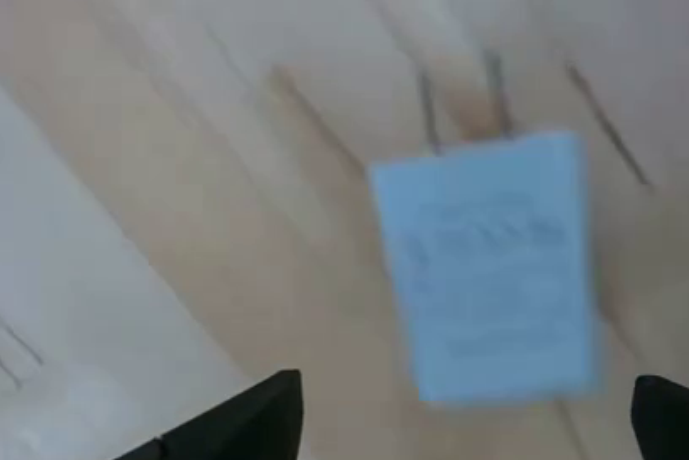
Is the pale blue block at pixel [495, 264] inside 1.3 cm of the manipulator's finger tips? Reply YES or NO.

NO.

